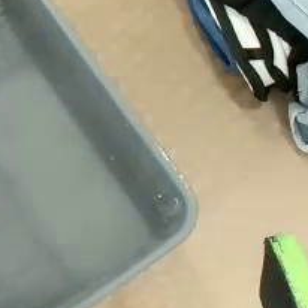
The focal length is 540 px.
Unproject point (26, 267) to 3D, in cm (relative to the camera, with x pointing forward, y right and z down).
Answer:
(43.0, -10.3, 9.5)

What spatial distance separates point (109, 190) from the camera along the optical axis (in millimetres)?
444

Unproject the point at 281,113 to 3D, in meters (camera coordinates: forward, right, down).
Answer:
(0.463, 0.112, -0.034)

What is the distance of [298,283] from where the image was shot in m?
0.118

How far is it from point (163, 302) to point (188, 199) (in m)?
0.149

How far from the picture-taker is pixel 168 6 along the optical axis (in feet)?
1.566

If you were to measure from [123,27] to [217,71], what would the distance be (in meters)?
0.093

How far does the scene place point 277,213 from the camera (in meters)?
0.447

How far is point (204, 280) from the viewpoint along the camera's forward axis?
17.20 inches

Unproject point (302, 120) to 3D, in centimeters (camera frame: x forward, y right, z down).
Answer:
(42.6, 12.0, -2.5)

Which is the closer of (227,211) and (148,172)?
(148,172)

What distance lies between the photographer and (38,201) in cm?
44.1

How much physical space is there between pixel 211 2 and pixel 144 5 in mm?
80

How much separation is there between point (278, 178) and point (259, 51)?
10.9cm

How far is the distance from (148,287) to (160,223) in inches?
2.13

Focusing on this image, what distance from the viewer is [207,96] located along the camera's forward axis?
46.3 centimetres

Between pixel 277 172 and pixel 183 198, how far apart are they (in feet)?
0.512

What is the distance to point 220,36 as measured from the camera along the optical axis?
42.6 centimetres

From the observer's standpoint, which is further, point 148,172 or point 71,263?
point 71,263

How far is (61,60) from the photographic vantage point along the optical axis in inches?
17.66

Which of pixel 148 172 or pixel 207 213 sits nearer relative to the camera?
pixel 148 172
